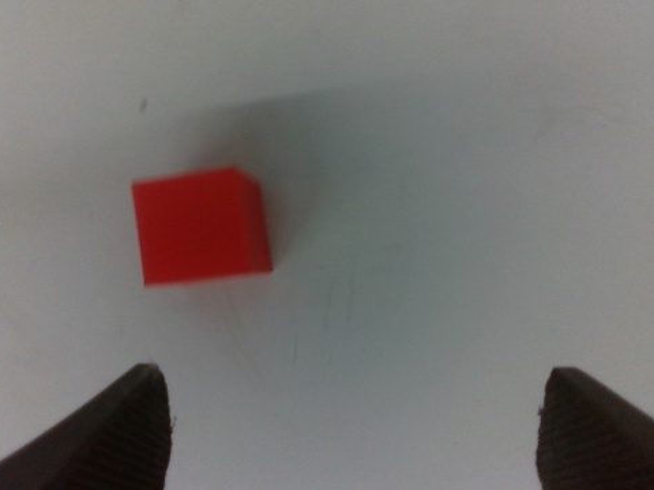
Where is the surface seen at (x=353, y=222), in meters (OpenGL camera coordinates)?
(0.014, 0.012, -0.317)

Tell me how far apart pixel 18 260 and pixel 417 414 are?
0.229m

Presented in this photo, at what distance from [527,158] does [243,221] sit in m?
0.149

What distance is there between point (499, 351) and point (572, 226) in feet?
0.235

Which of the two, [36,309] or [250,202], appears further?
[36,309]

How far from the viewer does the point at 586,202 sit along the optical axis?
0.306 meters

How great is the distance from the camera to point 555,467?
11.2cm

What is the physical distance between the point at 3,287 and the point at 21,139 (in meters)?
0.082

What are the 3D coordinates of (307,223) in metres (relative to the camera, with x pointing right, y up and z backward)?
(-0.010, 0.011, -0.319)

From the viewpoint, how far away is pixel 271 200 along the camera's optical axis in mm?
321

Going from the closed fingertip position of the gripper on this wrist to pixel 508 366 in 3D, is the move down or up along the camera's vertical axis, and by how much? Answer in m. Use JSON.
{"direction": "down", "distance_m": 0.029}

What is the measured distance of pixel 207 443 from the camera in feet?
1.056

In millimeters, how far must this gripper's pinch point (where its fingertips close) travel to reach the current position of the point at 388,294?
197

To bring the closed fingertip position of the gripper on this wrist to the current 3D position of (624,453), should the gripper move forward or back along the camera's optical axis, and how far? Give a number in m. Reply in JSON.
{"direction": "back", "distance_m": 0.028}

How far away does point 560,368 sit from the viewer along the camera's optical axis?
1.003 feet

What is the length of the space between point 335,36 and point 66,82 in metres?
0.148

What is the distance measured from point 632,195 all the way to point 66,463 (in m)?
0.295

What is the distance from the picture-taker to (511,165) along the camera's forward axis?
1.020 ft

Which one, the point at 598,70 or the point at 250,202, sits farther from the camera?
the point at 598,70

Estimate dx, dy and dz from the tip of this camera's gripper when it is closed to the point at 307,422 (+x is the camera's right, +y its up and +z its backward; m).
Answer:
(-0.016, -0.060, -0.199)

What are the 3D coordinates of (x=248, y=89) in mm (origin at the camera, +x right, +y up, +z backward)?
(-42, 83, -328)

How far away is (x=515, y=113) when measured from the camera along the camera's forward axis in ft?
1.027

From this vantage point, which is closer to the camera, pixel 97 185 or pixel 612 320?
pixel 612 320

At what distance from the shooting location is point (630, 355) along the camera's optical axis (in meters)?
0.303

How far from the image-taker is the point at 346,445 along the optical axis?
1.035ft
